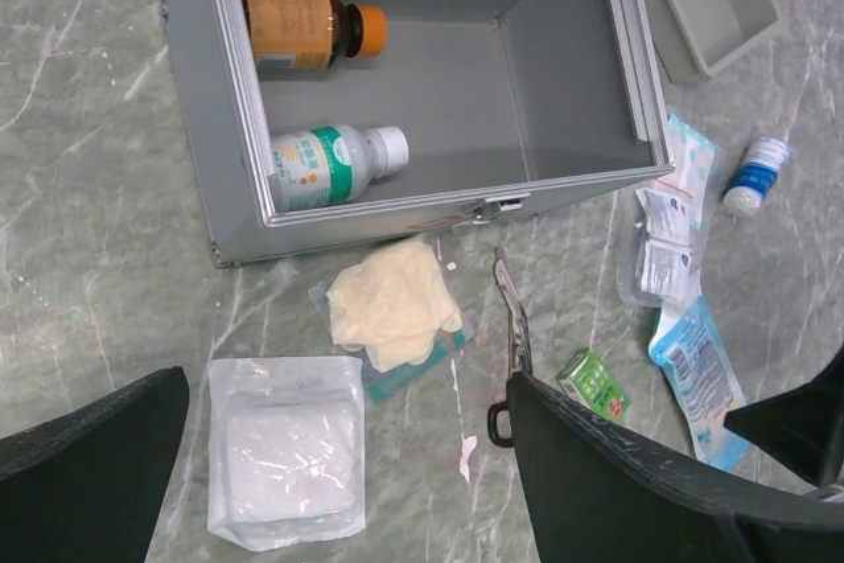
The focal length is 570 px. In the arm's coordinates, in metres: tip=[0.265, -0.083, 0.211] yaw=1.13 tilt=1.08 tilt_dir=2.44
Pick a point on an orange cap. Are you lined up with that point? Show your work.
Orange cap: pixel (375, 29)
Spot straight below the gripper: (211, 388)
Error right in the image ≈ 0.080 m
Error up in the image ≈ 0.216 m
Image right, in the arm's axes = (cos(yaw), sin(yaw)) = (cos(1.13), sin(1.13)) = (0.427, 0.904)
Image up, in the arm's axes = (-sin(yaw), cos(yaw)) = (-0.904, 0.427)
Move = error right * image right + error up * image up = 0.080 * (0.427, 0.904) + 0.216 * (-0.904, 0.427) = (-0.161, 0.165) m
Target = tip + move = (0.265, -0.083) + (-0.161, 0.165) = (0.104, 0.082) m
Length of the move = sqrt((-0.161)^2 + 0.165^2) = 0.231 m
Lined up (within 0.02 m)? 0.231 >= 0.02, so no
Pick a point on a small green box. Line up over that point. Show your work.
Small green box: pixel (589, 386)
Spot straight below the gripper: (211, 388)
Error right in the image ≈ 0.273 m
Error up in the image ≈ 0.004 m
Image right, in the arm's axes = (cos(yaw), sin(yaw)) = (cos(1.13), sin(1.13)) = (0.427, 0.904)
Image up, in the arm's axes = (-sin(yaw), cos(yaw)) = (-0.904, 0.427)
Move = error right * image right + error up * image up = 0.273 * (0.427, 0.904) + 0.004 * (-0.904, 0.427) = (0.113, 0.249) m
Target = tip + move = (0.265, -0.083) + (0.113, 0.249) = (0.378, 0.166) m
Length of the move = sqrt(0.113^2 + 0.249^2) = 0.273 m
Lined up already (within 0.02 m)? 0.273 >= 0.02, so no
